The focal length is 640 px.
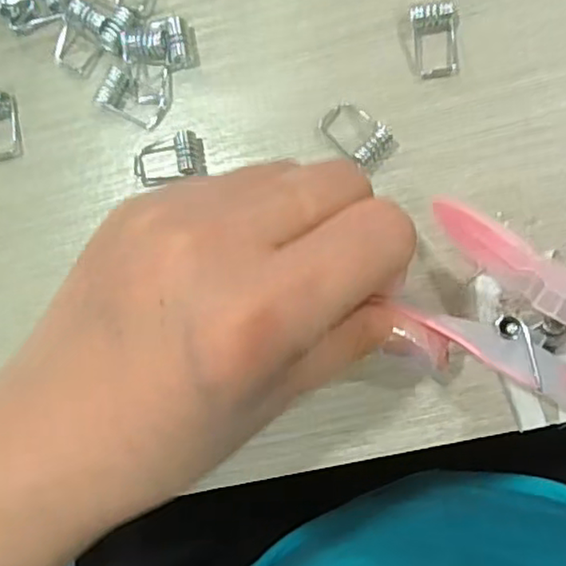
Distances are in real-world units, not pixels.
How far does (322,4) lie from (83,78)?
0.087 meters

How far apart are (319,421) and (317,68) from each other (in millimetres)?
117

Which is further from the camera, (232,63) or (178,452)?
(232,63)

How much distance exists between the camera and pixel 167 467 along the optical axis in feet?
0.505

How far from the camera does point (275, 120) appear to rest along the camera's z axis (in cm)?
21.6

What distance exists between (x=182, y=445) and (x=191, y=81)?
0.131 meters

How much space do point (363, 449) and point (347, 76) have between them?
123 millimetres

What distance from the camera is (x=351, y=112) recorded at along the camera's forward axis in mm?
212

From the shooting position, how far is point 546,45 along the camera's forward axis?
20.2 cm

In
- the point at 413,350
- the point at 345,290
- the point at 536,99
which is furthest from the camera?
the point at 536,99

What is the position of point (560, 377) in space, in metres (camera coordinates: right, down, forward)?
(0.074, 0.026, 0.168)

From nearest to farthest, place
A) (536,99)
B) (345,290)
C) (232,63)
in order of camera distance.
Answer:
(345,290) → (536,99) → (232,63)

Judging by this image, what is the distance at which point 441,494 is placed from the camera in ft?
1.026

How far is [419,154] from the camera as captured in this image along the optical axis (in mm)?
206

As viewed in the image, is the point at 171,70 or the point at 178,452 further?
the point at 171,70

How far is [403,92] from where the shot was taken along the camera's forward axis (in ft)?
0.688

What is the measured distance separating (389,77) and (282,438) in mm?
123

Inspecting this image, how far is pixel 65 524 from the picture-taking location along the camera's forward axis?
0.517 ft

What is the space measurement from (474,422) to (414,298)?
0.141ft

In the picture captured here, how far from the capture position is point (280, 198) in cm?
15.1

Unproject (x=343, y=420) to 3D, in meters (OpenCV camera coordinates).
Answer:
(0.020, 0.045, 0.203)

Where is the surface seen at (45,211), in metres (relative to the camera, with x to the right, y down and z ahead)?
(-0.084, -0.025, 0.228)
